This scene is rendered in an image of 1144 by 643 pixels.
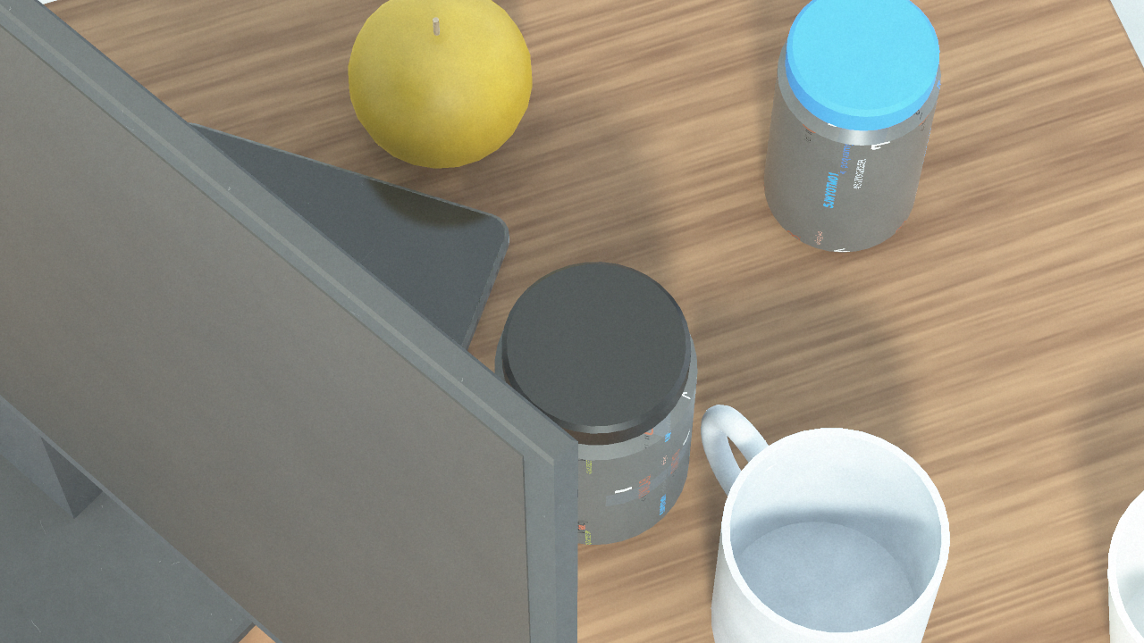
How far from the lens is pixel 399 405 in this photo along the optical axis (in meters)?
0.692

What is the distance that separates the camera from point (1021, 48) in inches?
50.26

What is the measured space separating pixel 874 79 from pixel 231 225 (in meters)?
0.497

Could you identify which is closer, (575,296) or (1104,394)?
(575,296)

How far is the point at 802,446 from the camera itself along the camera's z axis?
3.623 ft

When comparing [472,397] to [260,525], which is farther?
[260,525]

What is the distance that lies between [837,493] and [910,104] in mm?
153

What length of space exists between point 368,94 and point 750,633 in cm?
27.9

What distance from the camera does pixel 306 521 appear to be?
2.772 ft

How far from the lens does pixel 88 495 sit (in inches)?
45.99

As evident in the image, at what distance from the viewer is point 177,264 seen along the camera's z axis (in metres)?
0.742

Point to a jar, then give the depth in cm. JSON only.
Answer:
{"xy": [851, 121], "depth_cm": 113.4}

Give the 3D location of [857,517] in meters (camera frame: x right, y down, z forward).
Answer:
(0.113, 0.077, 1.164)

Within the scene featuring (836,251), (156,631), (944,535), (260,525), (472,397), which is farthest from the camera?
(836,251)

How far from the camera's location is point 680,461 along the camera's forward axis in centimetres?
114.4

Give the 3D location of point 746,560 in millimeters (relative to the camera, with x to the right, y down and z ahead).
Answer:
(69, 95, 1171)

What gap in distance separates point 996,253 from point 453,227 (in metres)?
0.228

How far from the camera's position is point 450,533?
2.435ft
